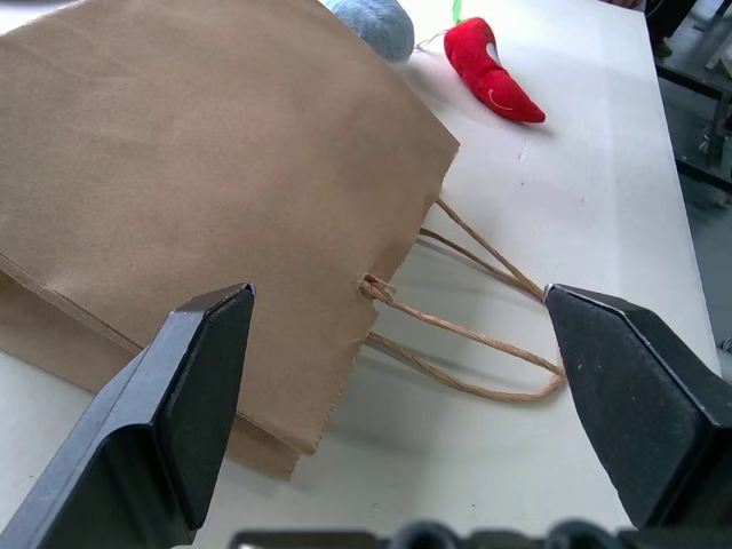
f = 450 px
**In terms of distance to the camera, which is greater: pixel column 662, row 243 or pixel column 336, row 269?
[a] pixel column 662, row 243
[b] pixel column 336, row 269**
[a]

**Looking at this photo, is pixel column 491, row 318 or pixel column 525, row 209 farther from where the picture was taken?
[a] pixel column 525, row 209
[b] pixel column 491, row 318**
[a]

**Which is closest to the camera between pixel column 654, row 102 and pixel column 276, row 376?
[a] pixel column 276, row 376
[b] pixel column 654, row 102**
[a]

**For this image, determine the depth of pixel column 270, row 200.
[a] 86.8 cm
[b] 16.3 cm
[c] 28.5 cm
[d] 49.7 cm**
[b]

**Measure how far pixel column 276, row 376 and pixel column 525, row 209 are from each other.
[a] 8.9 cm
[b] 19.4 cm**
[b]

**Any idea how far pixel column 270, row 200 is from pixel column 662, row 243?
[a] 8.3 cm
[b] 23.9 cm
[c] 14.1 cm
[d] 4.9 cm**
[b]

